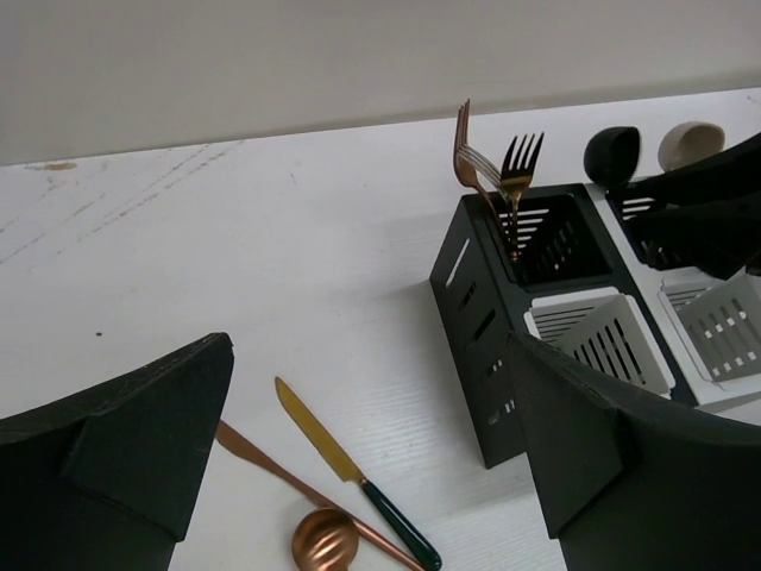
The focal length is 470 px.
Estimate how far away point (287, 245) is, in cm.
46.8
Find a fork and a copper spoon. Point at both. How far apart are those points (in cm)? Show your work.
Fork: pixel (516, 177), depth ≈ 32.7 cm
Copper spoon: pixel (326, 538), depth ≈ 32.8 cm
Difference across the image ≈ 28.8 cm
Depth difference = 32.8 − 32.7 = 0.1 cm
Total distance = √(difference across the image² + depth difference²) = √(28.8² + 0.1²) = 28.8 cm
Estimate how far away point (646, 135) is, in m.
0.61
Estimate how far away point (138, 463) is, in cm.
9.4
